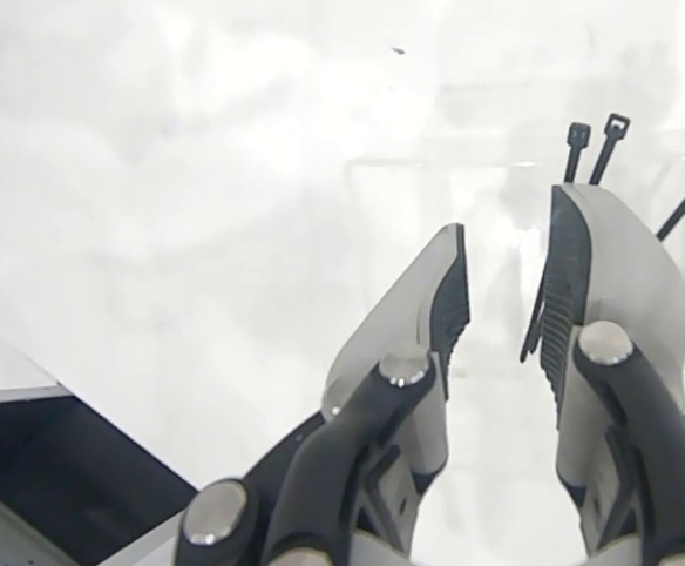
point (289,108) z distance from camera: 18.7cm
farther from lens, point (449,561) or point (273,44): point (449,561)
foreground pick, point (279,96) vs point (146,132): point (279,96)
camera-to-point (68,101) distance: 23.4cm
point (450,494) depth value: 21.7cm
